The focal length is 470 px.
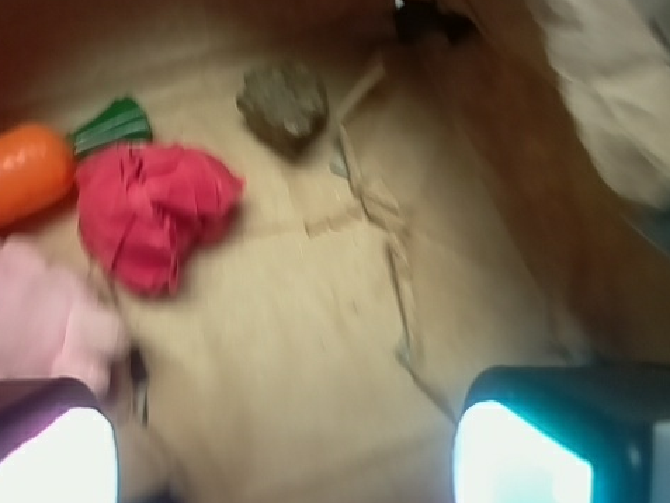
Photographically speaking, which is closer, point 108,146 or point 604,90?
point 604,90

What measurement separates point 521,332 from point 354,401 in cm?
7.2

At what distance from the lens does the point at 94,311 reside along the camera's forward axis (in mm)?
137

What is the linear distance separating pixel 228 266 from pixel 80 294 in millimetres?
58

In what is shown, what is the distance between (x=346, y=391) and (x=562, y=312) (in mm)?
90

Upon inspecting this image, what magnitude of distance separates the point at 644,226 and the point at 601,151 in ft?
0.062

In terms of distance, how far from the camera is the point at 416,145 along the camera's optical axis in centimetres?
20.5

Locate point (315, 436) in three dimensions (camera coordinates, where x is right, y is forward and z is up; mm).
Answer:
(-7, 171, -68)

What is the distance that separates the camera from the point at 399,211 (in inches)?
7.77

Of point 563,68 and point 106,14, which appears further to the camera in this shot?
point 106,14

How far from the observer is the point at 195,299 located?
175mm

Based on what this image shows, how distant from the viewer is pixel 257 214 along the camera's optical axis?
0.189m

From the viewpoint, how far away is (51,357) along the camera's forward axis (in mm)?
131

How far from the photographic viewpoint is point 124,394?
159 millimetres

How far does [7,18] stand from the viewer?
0.142 metres

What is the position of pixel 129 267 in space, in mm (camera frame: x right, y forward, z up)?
(-69, 151, -6)

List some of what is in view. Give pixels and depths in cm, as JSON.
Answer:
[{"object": "rock", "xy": [284, 101], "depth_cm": 17.7}, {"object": "wad", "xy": [152, 208], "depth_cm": 14.3}]
